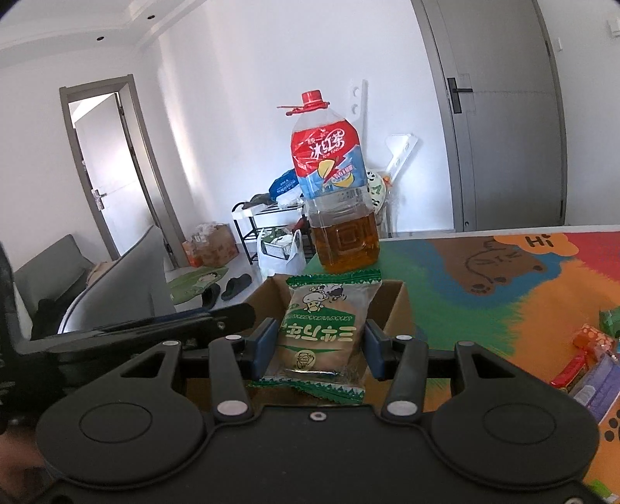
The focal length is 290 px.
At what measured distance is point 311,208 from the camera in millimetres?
454

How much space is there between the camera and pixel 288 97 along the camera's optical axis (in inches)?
71.54

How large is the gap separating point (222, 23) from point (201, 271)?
7.167 ft

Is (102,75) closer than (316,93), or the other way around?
(316,93)

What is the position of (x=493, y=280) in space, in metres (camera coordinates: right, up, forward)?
(0.252, -0.036, 0.361)

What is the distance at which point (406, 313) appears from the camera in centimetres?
23.6

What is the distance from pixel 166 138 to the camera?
2.299m

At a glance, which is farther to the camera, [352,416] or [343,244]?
[343,244]

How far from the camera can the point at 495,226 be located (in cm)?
174.5

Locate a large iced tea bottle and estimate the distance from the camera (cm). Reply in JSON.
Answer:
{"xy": [335, 194], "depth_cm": 43.3}

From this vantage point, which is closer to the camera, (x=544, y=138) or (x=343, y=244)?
(x=343, y=244)

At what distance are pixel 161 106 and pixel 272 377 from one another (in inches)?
115.15

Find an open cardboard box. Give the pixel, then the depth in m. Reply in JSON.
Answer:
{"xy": [395, 306], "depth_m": 0.218}

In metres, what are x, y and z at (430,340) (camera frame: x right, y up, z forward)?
(0.129, -0.098, 0.307)

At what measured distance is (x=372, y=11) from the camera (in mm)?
1327

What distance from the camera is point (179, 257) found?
8.843 feet

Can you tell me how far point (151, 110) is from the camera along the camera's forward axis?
2.129 metres

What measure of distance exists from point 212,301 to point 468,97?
2.205 m

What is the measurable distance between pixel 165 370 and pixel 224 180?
8.228ft
